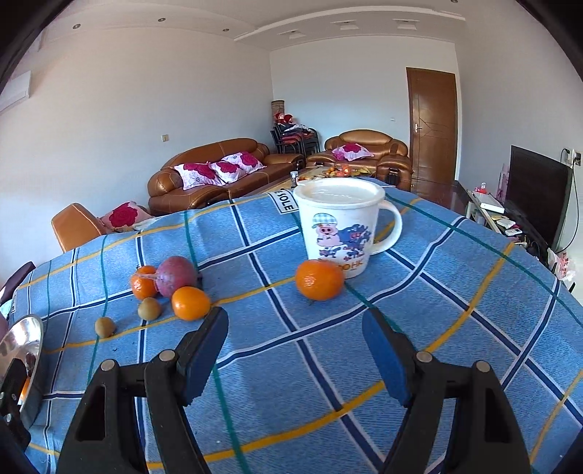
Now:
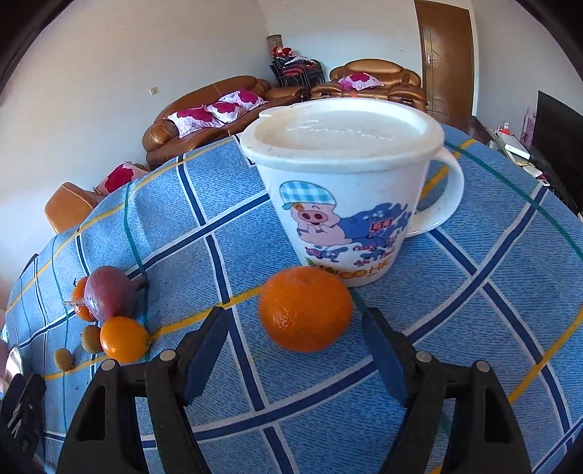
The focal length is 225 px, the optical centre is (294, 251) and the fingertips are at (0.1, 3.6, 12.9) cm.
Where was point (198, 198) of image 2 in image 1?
[245, 229]
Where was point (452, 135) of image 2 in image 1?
[403, 196]
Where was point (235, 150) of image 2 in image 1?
[270, 202]
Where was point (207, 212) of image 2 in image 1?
[251, 238]
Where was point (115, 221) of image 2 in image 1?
[177, 233]
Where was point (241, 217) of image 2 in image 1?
[273, 244]
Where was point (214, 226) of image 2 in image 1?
[255, 247]
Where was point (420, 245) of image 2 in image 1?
[381, 259]
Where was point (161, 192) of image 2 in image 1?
[217, 220]
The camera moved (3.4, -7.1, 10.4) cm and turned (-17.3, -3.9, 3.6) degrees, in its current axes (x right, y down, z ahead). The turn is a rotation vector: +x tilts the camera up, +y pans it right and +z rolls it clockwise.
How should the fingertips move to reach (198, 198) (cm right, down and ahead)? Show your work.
Match in image 1: (245, 229)
Lens distortion: too large to triangulate
Estimated depth: about 18.6 cm
Right of the camera: about -8.6 cm
Down from the camera: about -4.7 cm
From the fingertips = (right, down, depth) - fingertips = (-8.6, -4.7, 18.6) - (0.1, 3.6, 12.9) = (-8.7, -8.3, 5.7) cm
Between the fingers? no
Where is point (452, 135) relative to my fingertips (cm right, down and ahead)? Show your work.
Match in image 1: (403, 196)
Lens distortion: too large to triangulate
Estimated depth: about 14.7 cm
Right of the camera: about 14.5 cm
Down from the camera: about -10.6 cm
From the fingertips = (right, down, depth) - fingertips = (14.5, -10.6, 14.7) - (0.1, 3.6, 12.9) = (14.4, -14.2, 1.8) cm
Between the fingers? no
